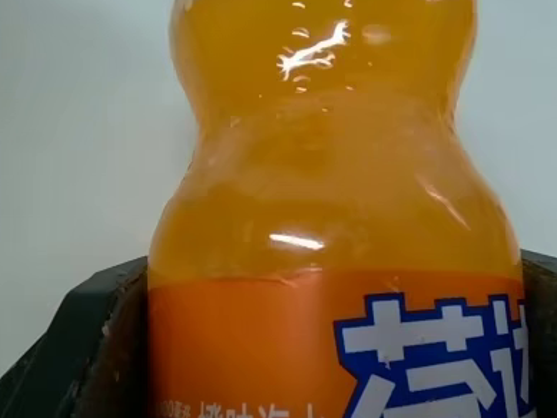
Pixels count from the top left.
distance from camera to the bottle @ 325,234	70mm
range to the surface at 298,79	84mm
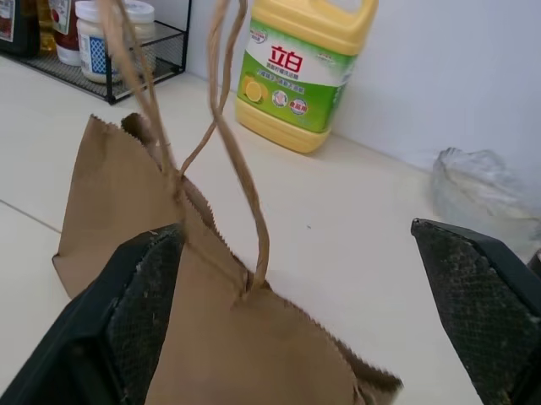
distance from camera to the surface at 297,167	453mm
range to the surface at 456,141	498mm
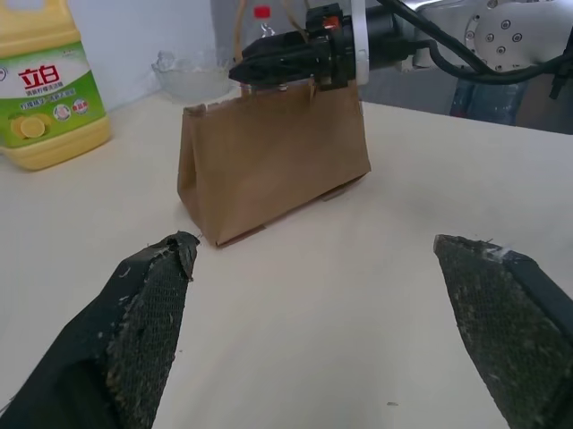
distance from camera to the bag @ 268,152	345mm
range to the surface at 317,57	257mm
